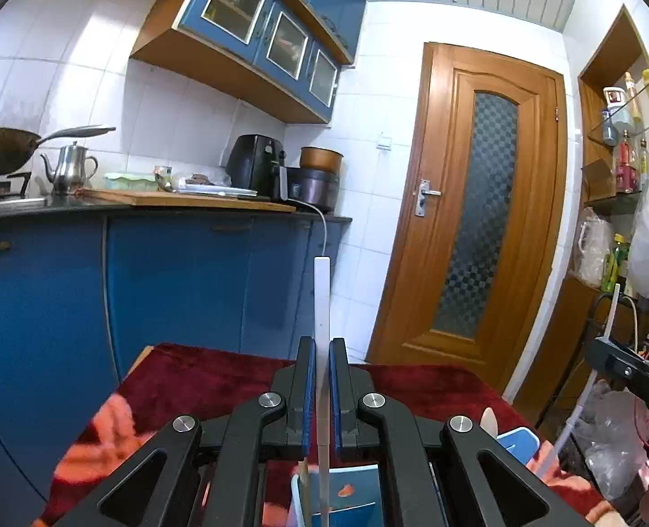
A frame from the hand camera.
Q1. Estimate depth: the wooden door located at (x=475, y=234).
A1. 122.0 centimetres

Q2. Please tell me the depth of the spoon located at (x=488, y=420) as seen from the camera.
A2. 13.8 centimetres

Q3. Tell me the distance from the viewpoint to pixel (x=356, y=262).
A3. 154.5 centimetres

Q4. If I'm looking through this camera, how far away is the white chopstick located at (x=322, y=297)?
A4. 11.7 centimetres

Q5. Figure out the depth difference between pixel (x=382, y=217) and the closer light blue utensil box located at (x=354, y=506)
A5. 132.4 centimetres

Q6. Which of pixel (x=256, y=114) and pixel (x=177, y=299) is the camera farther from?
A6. pixel (x=256, y=114)

